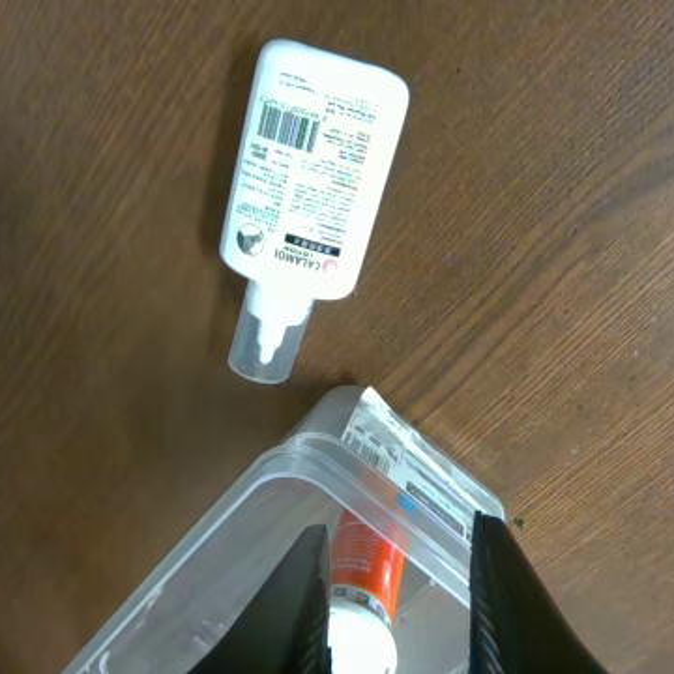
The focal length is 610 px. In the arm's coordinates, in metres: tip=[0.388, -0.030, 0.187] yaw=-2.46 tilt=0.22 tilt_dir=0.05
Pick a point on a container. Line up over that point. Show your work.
Container: pixel (326, 113)
Spot straight below the gripper: (453, 286)
Gap right in the picture ~ -0.050 m
Gap up in the picture ~ 0.074 m
Picture right, in the arm's axes = (cos(yaw), sin(yaw)) = (cos(-2.46), sin(-2.46)) = (-0.777, -0.630)
Picture up, in the arm's axes = (-sin(yaw), cos(yaw)) = (0.630, -0.777)
Move = gap right * picture right + gap up * picture up = -0.050 * (-0.777, -0.630) + 0.074 * (0.630, -0.777) = (0.085, -0.026) m
Target = tip + move = (0.388, -0.030) + (0.085, -0.026) = (0.473, -0.056) m
Distance to move = sqrt(0.085**2 + (-0.026)**2) = 0.089 m
Lined up to begin with (within 0.02 m)? 0.089 >= 0.02, so no
